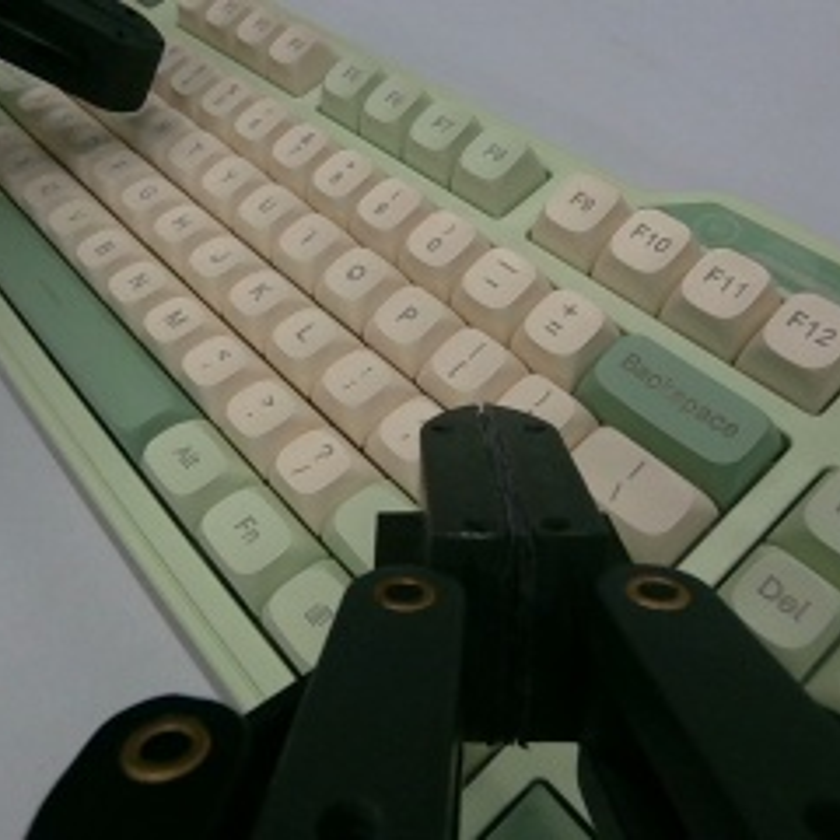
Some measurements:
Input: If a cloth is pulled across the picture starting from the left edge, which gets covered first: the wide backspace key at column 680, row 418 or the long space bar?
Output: the long space bar
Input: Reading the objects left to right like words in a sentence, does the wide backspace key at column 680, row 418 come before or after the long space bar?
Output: after
